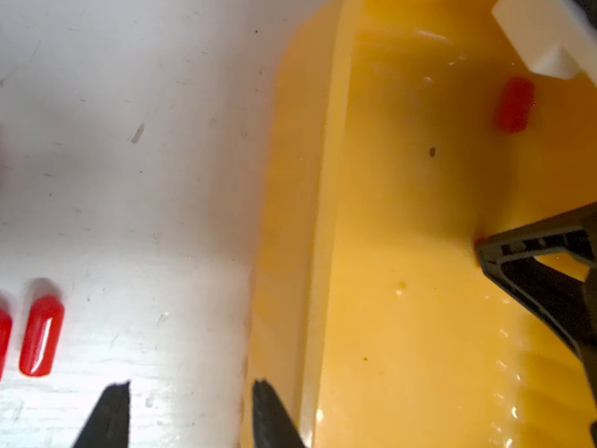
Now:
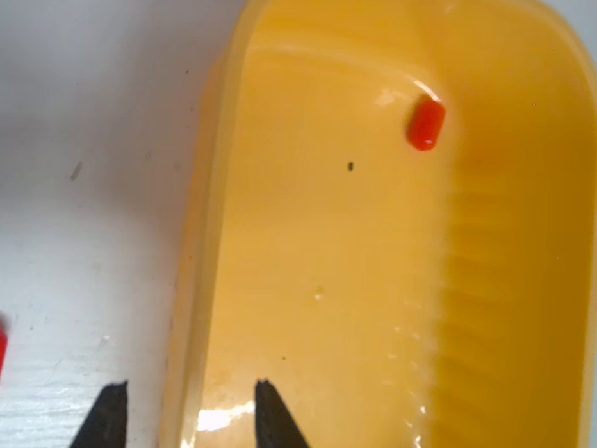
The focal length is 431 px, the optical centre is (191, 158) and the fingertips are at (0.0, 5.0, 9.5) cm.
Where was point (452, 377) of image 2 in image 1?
[545, 376]
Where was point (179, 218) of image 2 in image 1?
[245, 189]
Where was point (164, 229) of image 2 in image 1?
[227, 200]
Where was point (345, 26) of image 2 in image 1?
out of view
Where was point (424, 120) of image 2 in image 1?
[513, 99]
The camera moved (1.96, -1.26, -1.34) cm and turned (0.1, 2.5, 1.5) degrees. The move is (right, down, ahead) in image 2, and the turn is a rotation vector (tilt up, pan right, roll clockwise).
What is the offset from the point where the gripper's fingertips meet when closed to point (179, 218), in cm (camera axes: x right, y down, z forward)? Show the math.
In image 1: (245, 189)
Lens distortion: small
Corrected for the turn = (245, 189) rotated by (-0.1, -2.5, -1.5) degrees = (227, 188)
Disparity in x = 227 - 179 = 48 px
Pixels from centre = 227 - 191 = 36 px
Depth = (focal length · move right - pixels from centre · move ahead) / disparity = (431 · 1.96 - 36 · (-1.34)) / 48 = (844.76 - (-48.24)) / 48 = 893 / 48 = 18.6 cm
Right of the camera ≈ -0.5 cm
Down from the camera ≈ 2.4 cm
Offset = (right, down, depth) - fingertips = (-0.5, 2.4, 18.6) - (0.0, 5.0, 9.5) = (-0.5, -2.6, 9.1) cm
If I closed now, would that point be between the fingertips? no
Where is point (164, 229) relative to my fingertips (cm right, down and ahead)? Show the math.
In image 1: (227, 200)
Lens distortion: small
Corrected for the turn = (227, 200) rotated by (-0.1, -2.5, -1.5) degrees = (209, 200)
Disparity in x = 209 - 164 = 45 px
Pixels from centre = 209 - 191 = 18 px
Depth = (focal length · move right - pixels from centre · move ahead) / disparity = (431 · 1.96 - 18 · (-1.34)) / 45 = (844.76 - (-24.12)) / 45 = 868.88 / 45 = 19.3 cm
Right of the camera ≈ -1.2 cm
Down from the camera ≈ 3.0 cm
Offset = (right, down, depth) - fingertips = (-1.2, 3.0, 19.3) - (0.0, 5.0, 9.5) = (-1.2, -2.0, 9.8) cm
If I closed now, would that point be between the fingertips? no
